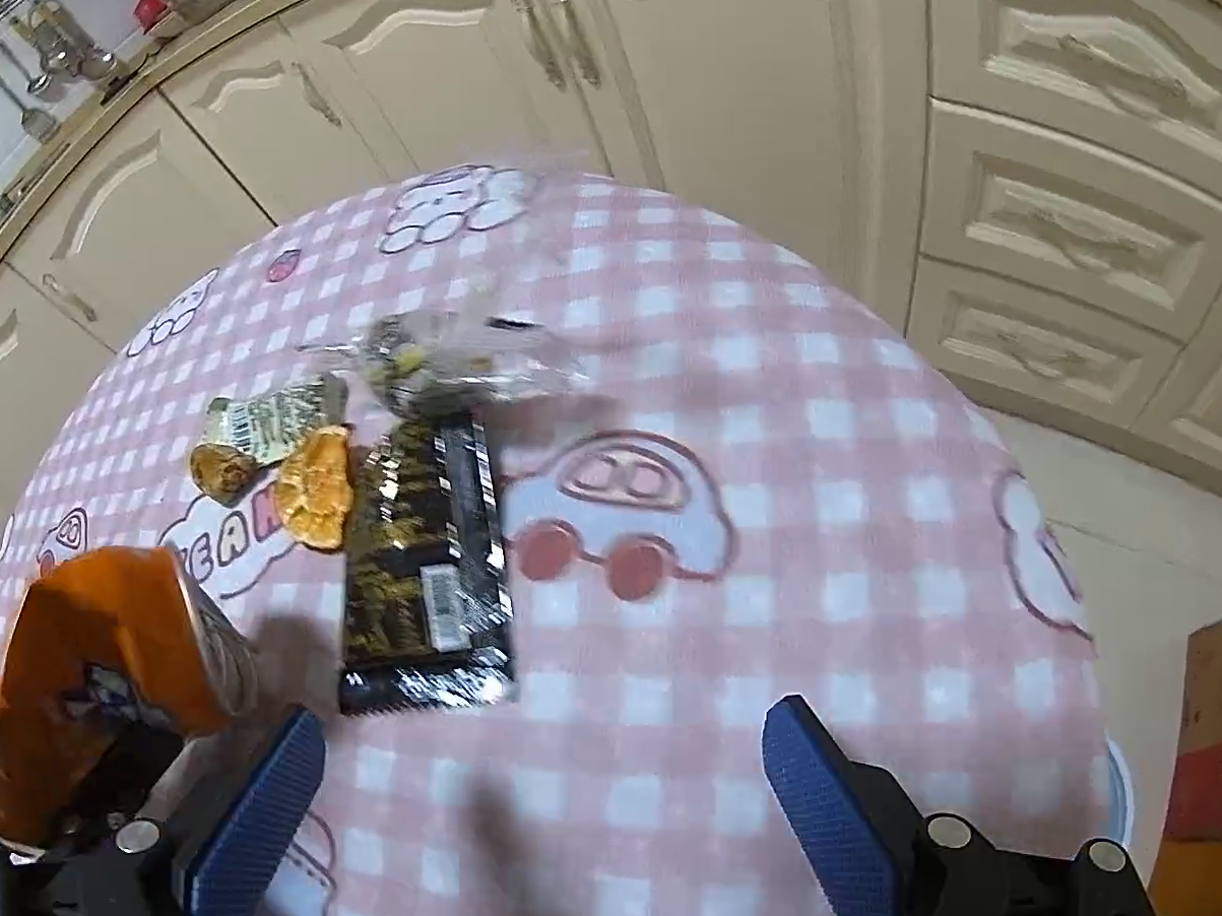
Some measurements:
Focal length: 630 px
the black snack wrapper measured width: 45 millimetres
the black snack wrapper longest visible dimension: 81 millimetres
closer one (the black snack wrapper, the orange bag seen at x=109, y=614): the orange bag
the dried orange slice seen at x=312, y=486 distance from lens: 198 millimetres
